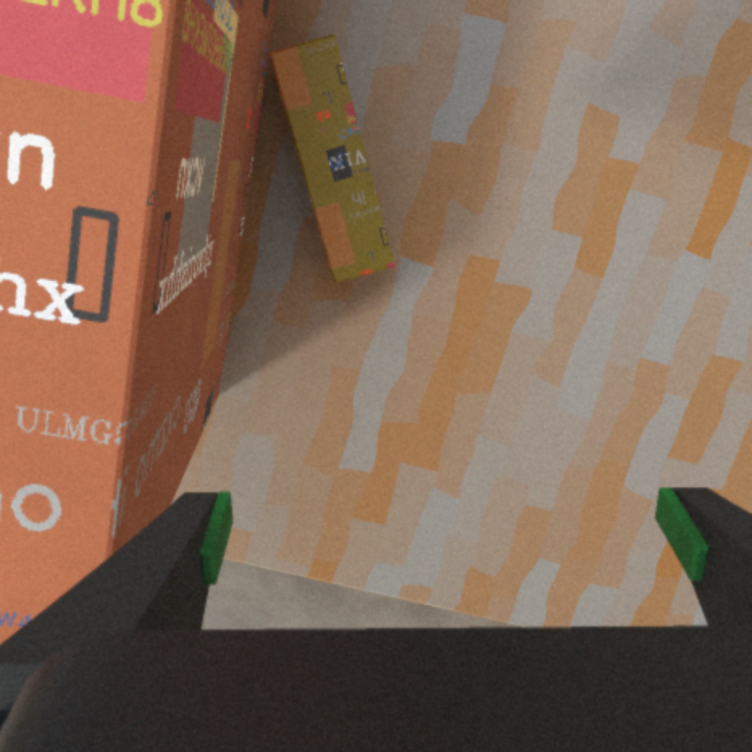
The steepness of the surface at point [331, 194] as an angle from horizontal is 0 degrees.
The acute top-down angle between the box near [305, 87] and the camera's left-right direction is 75 degrees.
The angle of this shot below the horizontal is 75 degrees.
